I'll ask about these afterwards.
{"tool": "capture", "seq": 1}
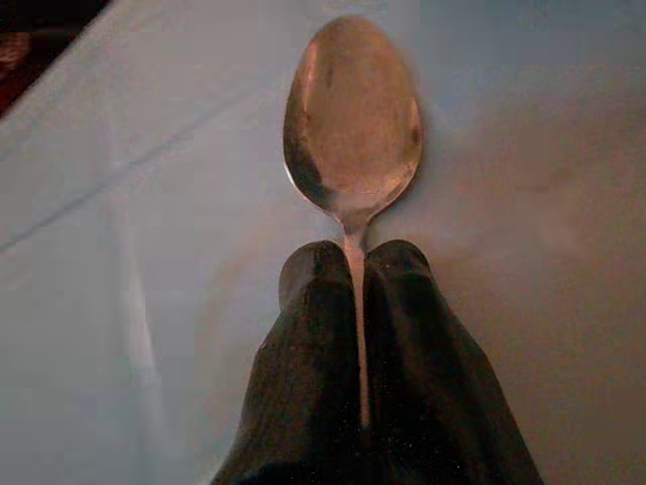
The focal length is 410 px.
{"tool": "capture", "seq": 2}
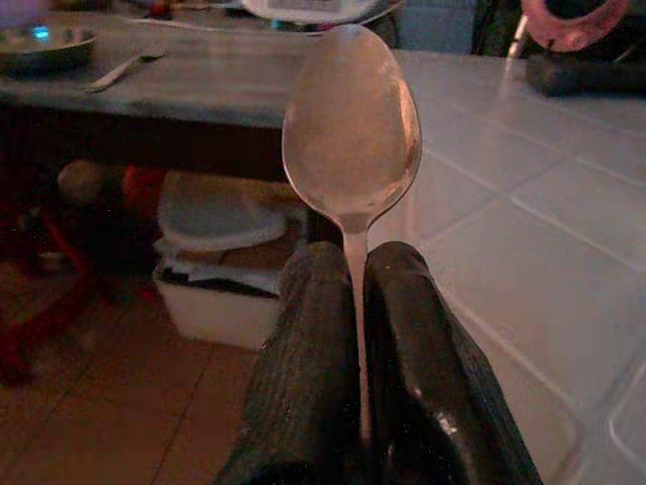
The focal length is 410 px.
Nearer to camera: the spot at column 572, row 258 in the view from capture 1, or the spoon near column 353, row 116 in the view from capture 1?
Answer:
The spot at column 572, row 258 in the view from capture 1
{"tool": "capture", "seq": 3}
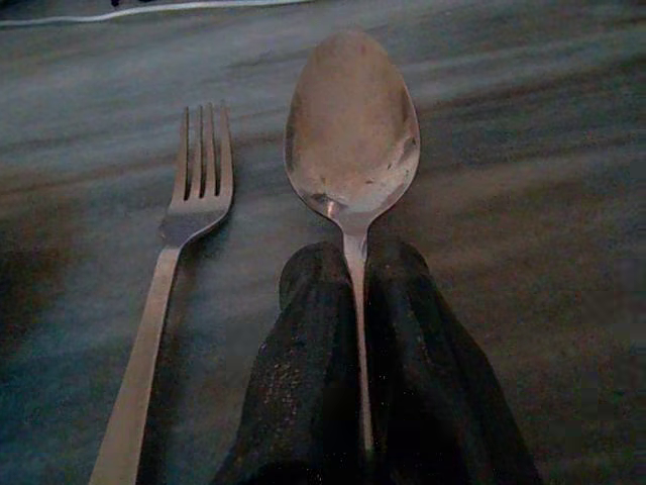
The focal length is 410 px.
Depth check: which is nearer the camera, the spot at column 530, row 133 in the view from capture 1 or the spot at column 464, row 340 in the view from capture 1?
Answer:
The spot at column 464, row 340 in the view from capture 1
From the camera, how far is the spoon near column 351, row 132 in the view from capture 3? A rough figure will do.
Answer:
About 122 mm
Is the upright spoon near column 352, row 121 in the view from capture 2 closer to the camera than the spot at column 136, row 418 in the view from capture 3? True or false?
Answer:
False
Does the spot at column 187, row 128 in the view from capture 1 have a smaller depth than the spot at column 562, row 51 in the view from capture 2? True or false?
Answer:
True
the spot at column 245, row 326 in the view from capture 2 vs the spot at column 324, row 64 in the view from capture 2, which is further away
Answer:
The spot at column 245, row 326 in the view from capture 2
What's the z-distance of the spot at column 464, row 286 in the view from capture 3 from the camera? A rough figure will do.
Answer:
About 101 mm
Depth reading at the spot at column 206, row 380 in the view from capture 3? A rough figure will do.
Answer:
About 95 mm
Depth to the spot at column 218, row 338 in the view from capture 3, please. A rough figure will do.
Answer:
About 102 mm
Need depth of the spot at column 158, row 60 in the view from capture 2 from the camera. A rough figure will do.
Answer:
About 496 mm
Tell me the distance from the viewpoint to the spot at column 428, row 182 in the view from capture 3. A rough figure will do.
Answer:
About 123 mm
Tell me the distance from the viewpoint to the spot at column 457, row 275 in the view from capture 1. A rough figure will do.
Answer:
About 98 mm
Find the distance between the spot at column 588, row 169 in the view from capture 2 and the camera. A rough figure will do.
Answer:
About 305 mm
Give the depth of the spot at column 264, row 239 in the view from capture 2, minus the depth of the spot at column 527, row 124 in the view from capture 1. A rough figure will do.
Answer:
770 mm
